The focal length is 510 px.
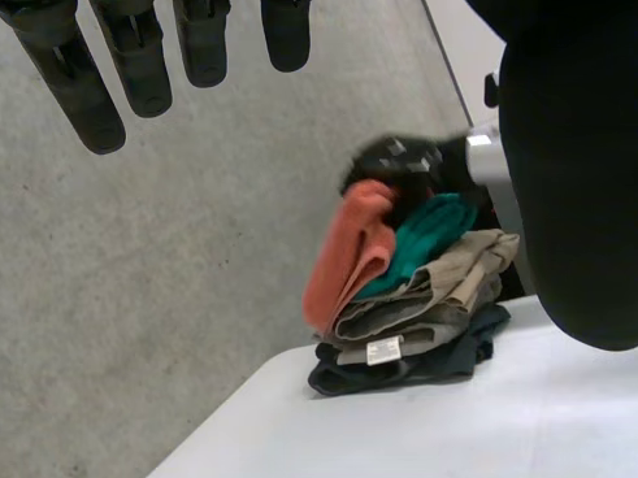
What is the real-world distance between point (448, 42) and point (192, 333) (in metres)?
2.125

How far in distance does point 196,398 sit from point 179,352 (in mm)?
81

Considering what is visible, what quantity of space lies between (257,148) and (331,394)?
0.653 m

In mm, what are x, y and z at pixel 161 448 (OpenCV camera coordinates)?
(-238, 318, 749)

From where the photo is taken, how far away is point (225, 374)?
89.5cm

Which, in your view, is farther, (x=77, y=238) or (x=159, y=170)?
(x=159, y=170)

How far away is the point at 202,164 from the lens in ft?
3.286

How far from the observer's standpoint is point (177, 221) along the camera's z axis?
35.77 inches

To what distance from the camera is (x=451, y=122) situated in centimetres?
247.1

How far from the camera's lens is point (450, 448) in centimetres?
48.2

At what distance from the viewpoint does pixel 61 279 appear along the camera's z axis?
2.302ft

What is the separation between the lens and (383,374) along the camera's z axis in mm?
632

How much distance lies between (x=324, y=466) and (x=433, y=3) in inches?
95.16

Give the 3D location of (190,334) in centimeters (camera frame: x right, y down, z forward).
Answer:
(-22.0, 16.3, 85.9)

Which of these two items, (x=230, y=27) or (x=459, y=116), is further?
(x=459, y=116)

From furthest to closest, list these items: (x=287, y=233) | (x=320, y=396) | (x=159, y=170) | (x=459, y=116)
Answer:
(x=459, y=116)
(x=287, y=233)
(x=159, y=170)
(x=320, y=396)

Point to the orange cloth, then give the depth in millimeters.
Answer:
(348, 266), 614 millimeters

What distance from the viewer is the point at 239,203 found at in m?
1.062
